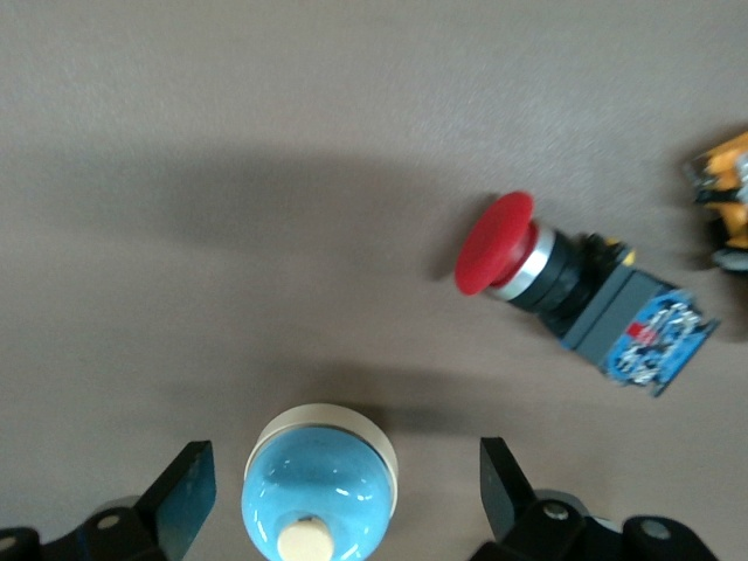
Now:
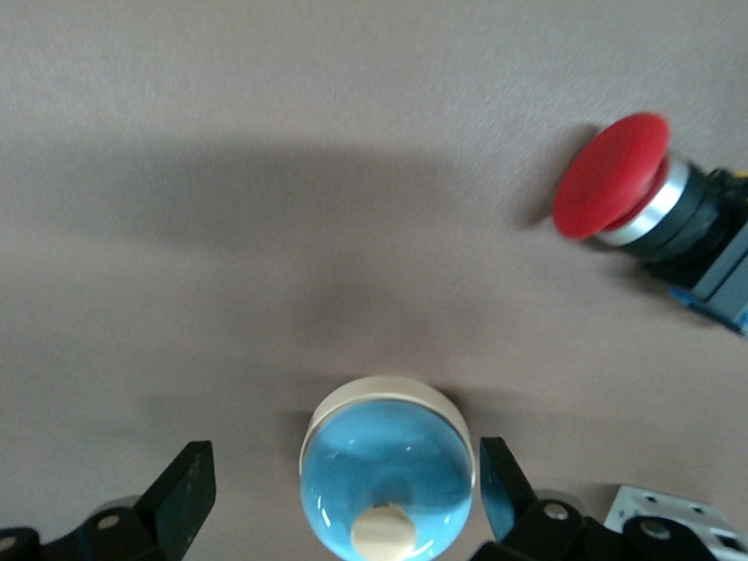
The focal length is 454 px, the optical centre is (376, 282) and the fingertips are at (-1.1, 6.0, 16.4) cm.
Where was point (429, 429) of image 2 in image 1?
[354, 454]
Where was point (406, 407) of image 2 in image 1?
[336, 433]
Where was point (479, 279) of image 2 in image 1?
[404, 316]
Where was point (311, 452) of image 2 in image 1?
[253, 468]
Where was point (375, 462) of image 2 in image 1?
[305, 481]
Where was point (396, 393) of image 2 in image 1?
[329, 420]
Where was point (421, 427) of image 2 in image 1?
[347, 451]
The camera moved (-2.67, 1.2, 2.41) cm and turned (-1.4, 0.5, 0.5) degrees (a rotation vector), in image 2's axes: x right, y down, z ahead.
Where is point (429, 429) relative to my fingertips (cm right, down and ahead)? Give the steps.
Match in image 1: (354, 454)
Lens distortion: small
With the camera's turn undone = (354, 454) rotated by (1.4, -0.5, -0.5) degrees = (352, 442)
Disparity in x = 352 - 429 = -77 px
Pixels from centre = 352 - 376 = -24 px
Depth = (focal length · move right - pixels from centre · move ahead) / disparity = (454 · (-2.67) - (-24) · 2.41) / (-77) = (-1212.18 - (-57.84)) / (-77) = -1154.34 / (-77) = 15.0 cm
Right of the camera = (x - centre x) · depth / focal length = (429 - 376) · 15.0 / 454 = 1.8 cm
Down from the camera = (y - centre y) · depth / focal length = (429 - 282) · 15.0 / 454 = 4.9 cm
Offset = (right, down, depth) - fingertips = (1.8, 4.9, 15.0) - (-1.1, 6.0, 16.4) = (2.9, -1.1, -1.4) cm
Between the fingers? maybe
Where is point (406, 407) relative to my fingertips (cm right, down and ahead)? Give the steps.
Match in image 1: (336, 433)
Lens distortion: small
With the camera's turn undone = (336, 433) rotated by (1.4, -0.5, -0.5) degrees = (334, 421)
Disparity in x = 334 - 406 = -72 px
Pixels from centre = 334 - 376 = -42 px
Depth = (focal length · move right - pixels from centre · move ahead) / disparity = (454 · (-2.67) - (-42) · 2.41) / (-72) = (-1212.18 - (-101.22)) / (-72) = -1110.96 / (-72) = 15.4 cm
Right of the camera = (x - centre x) · depth / focal length = (406 - 376) · 15.4 / 454 = 1.0 cm
Down from the camera = (y - centre y) · depth / focal length = (407 - 282) · 15.4 / 454 = 4.2 cm
Offset = (right, down, depth) - fingertips = (1.0, 4.2, 15.4) - (-1.1, 6.0, 16.4) = (2.1, -1.8, -1.0) cm
Between the fingers? maybe
